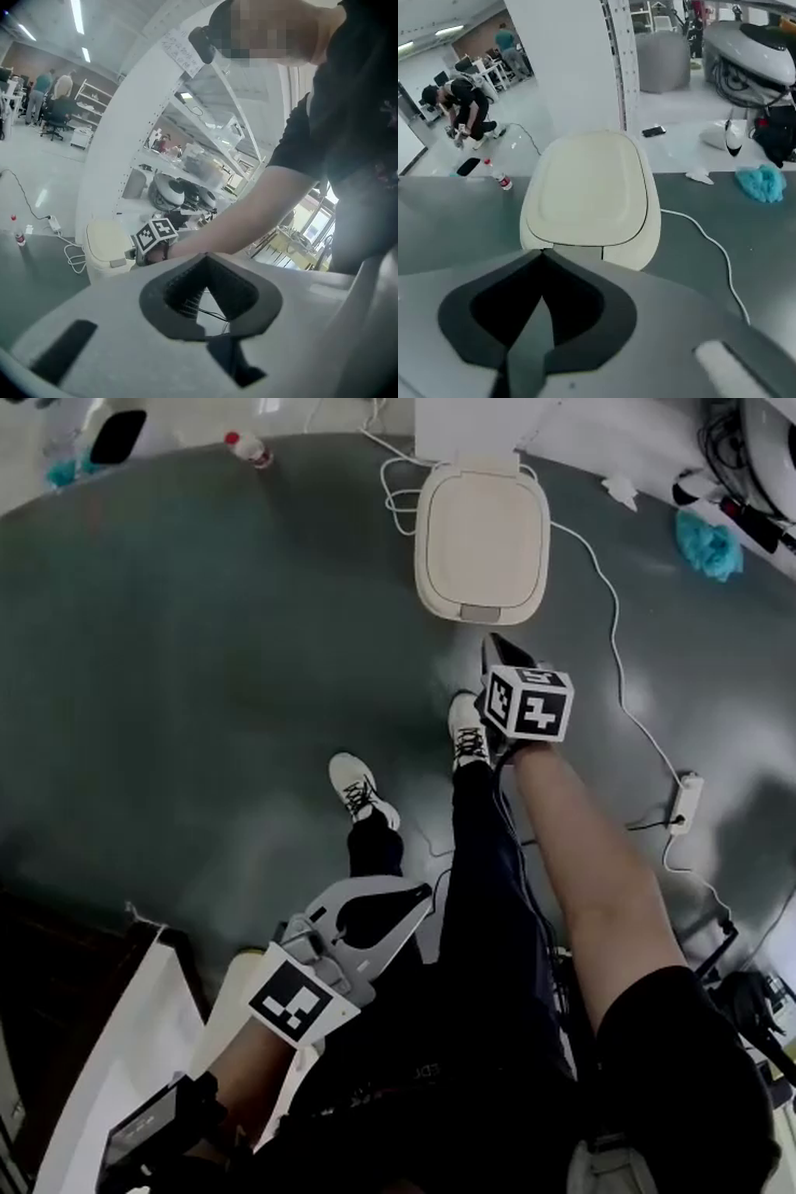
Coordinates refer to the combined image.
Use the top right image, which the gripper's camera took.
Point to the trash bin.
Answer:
(590, 192)

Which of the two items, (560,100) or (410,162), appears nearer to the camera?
(560,100)

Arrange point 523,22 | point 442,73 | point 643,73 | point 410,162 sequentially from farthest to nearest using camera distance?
1. point 442,73
2. point 410,162
3. point 643,73
4. point 523,22

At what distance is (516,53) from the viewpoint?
8.755 ft

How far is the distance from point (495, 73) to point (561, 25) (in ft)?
14.40

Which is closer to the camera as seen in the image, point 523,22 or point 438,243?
point 523,22

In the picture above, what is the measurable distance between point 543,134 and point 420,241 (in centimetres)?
153.1

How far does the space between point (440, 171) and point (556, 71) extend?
233.5cm

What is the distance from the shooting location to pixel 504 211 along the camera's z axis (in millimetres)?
694

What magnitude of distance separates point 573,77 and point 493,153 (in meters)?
1.63

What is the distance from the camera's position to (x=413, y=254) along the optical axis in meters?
0.55

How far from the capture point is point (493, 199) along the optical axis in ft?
2.43

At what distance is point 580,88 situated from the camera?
380 millimetres

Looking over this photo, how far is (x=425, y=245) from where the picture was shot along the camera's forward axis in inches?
22.99

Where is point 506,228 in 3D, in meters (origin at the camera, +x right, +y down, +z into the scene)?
(-0.386, 0.141, 0.640)

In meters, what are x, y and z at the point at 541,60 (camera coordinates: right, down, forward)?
(-0.120, -0.353, 0.305)

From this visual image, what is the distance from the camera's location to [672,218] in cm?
59.1

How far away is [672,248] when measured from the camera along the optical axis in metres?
0.54
